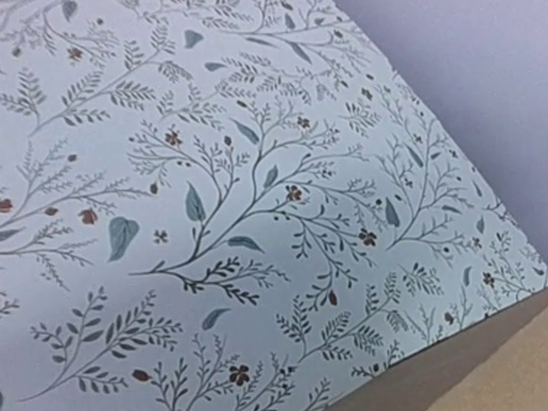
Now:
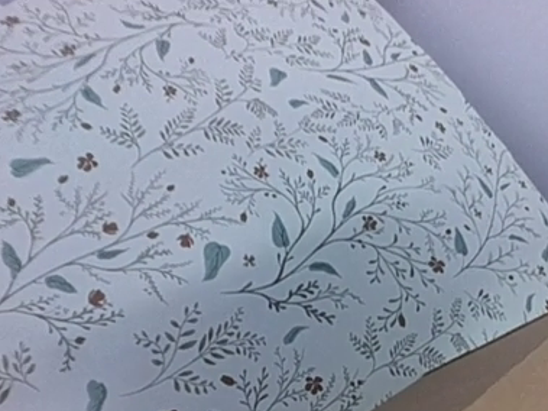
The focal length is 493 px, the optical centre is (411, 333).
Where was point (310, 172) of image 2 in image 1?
[227, 139]
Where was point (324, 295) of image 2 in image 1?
[246, 273]
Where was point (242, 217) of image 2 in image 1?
[152, 189]
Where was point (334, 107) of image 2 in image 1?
[254, 71]
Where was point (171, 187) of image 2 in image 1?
[73, 157]
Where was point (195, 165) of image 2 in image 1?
[100, 132]
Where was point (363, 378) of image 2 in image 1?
[294, 364]
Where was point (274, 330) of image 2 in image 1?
[190, 315]
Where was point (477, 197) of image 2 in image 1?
[408, 166]
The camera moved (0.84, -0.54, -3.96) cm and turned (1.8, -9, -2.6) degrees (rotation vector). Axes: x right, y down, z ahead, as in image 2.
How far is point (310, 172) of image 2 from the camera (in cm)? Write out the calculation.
In image 1: (227, 139)
Lens distortion: too large to triangulate
Estimated depth ≈ 41.2 cm
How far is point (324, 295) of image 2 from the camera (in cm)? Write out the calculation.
In image 1: (246, 273)
Lens distortion: too large to triangulate
Estimated depth ≈ 37.2 cm
